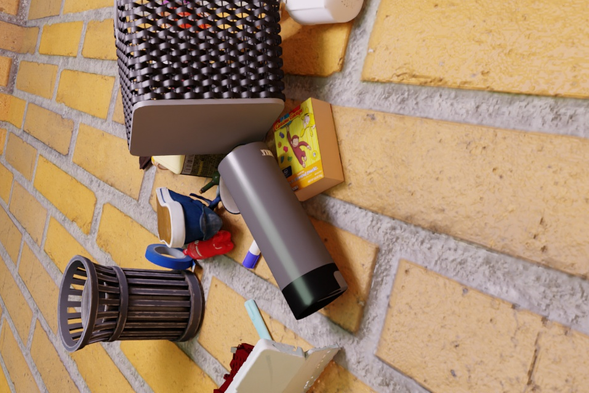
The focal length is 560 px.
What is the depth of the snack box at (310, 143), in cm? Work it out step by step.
Opposite edges: (292, 109), (331, 187)
Physical size parallel to the image plane ≈ 13.0 cm
Size in pixels = √((331 - 292)² + (187 - 109)²) = 87 px
Depth = focal length × physical size / size in pixels = 560 × 13.0 / 87 = 83.7 cm
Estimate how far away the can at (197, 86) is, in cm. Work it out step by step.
Opposite edges: (173, 88), (226, 88)
Physical size parallel to the image plane ≈ 10.6 cm
Size in pixels = 226 - 173 = 53 px
Depth = focal length × physical size / size in pixels = 560 × 10.6 / 53 = 112.0 cm
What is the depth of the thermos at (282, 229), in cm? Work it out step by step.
Opposite edges: (232, 150), (321, 308)
Physical size parallel to the image plane ≈ 25.4 cm
Size in pixels = √((321 - 232)² + (308 - 150)²) = 181 px
Depth = focal length × physical size / size in pixels = 560 × 25.4 / 181 = 78.6 cm
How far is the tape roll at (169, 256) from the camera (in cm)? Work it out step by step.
Opposite edges: (145, 250), (194, 264)
Physical size parallel to the image plane ≈ 9.8 cm
Size in pixels = √((194 - 145)² + (264 - 250)²) = 51 px
Depth = focal length × physical size / size in pixels = 560 × 9.8 / 51 = 107.6 cm
